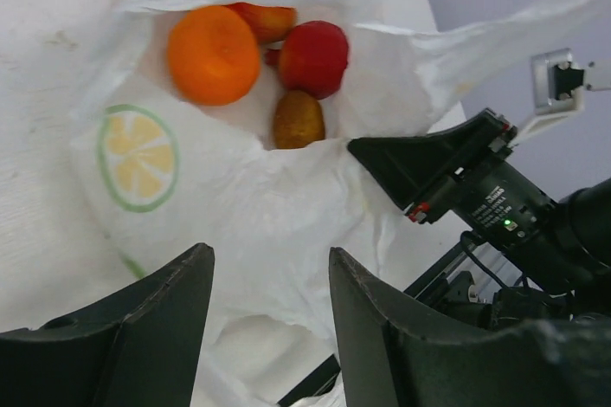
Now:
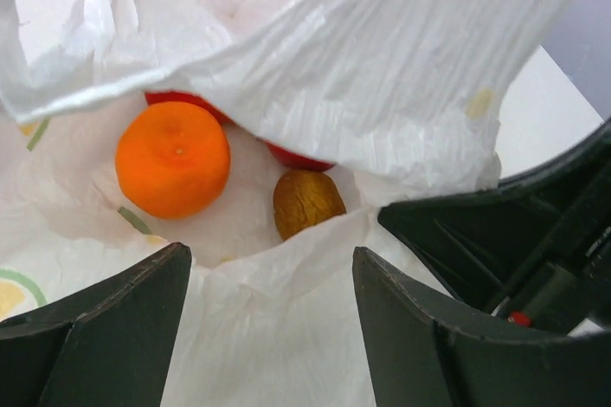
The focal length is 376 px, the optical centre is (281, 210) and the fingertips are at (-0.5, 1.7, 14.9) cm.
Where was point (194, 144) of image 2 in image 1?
[237, 49]
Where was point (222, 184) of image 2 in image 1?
[249, 88]
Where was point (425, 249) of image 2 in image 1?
[375, 168]
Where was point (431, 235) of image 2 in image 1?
[380, 159]
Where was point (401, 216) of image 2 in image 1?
[363, 146]
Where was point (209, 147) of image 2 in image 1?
[247, 56]
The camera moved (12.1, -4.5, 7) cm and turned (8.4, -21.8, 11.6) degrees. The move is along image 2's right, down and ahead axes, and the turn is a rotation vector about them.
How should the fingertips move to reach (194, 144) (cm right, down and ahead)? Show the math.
Same point in image 1: (237, 49)
Lens distortion: small
Corrected for the turn = (237, 49) rotated by (-8.4, 21.8, -11.6) degrees = (355, 107)
Parallax in x = 355 − 194 = 161 px
Pixels from centre = 355 − 281 = 74 px
Depth = (focal length × move right − pixels from centre × move ahead) ÷ parallax = (376 × 12.1 − 74 × 7) ÷ 161 = (4549.6 − 518) ÷ 161 = 4031.6 ÷ 161 = 25.0 cm
Right of the camera = (x − centre x) × depth ÷ focal length = (194 − 281) × 25.0 ÷ 376 = -5.8 cm
Down from the camera = (y − centre y) × depth ÷ focal length = (144 − 210) × 25.0 ÷ 376 = -4.4 cm
From the fingertips = (right, down, depth) − fingertips = (-5.8, -4.4, 25.0) − (-0.5, 1.7, 14.9) = (-5.3, -6.1, 10.1) cm
Between the fingers? no
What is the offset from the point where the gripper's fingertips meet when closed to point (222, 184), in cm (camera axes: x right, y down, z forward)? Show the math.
Same point in image 1: (249, 88)
Lens distortion: small
Corrected for the turn = (249, 88) rotated by (-8.4, 21.8, -11.6) degrees = (374, 138)
Parallax in x = 374 − 222 = 152 px
Pixels from centre = 374 − 281 = 93 px
Depth = (focal length × move right − pixels from centre × move ahead) ÷ parallax = (376 × 12.1 − 93 × 7) ÷ 152 = (4549.6 − 651) ÷ 152 = 3898.6 ÷ 152 = 25.6 cm
Right of the camera = (x − centre x) × depth ÷ focal length = (222 − 281) × 25.6 ÷ 376 = -4.0 cm
Down from the camera = (y − centre y) × depth ÷ focal length = (184 − 210) × 25.6 ÷ 376 = -1.8 cm
From the fingertips = (right, down, depth) − fingertips = (-4.0, -1.8, 25.6) − (-0.5, 1.7, 14.9) = (-3.5, -3.5, 10.7) cm
Between the fingers? no
